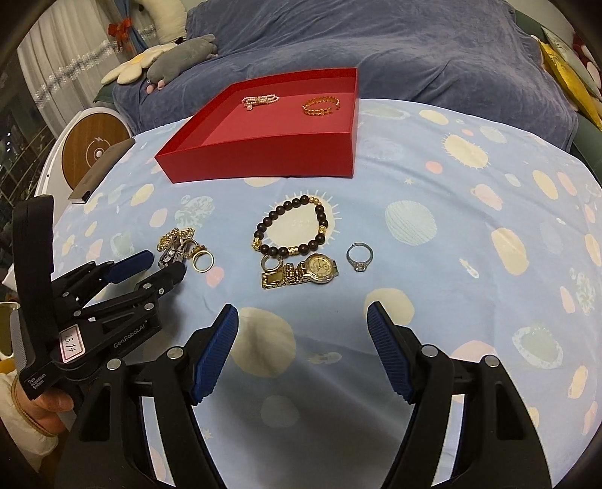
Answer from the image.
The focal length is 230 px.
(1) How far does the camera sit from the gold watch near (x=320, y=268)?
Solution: roughly 0.164 metres
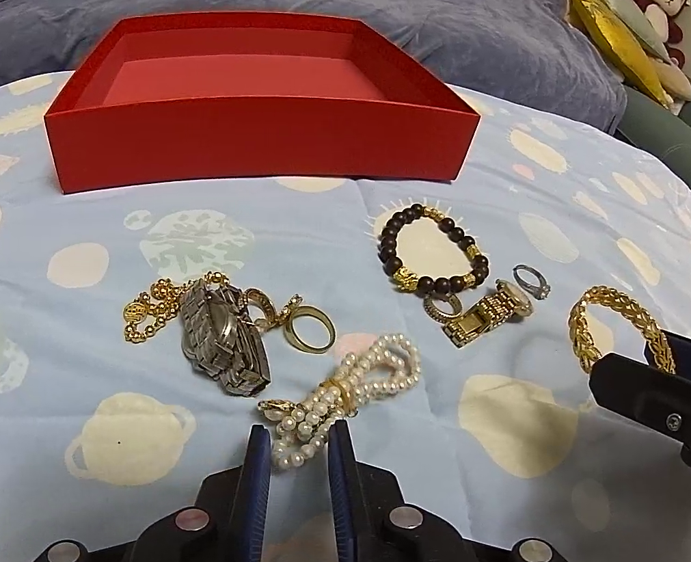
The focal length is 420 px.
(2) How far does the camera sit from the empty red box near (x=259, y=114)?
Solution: roughly 0.201 metres
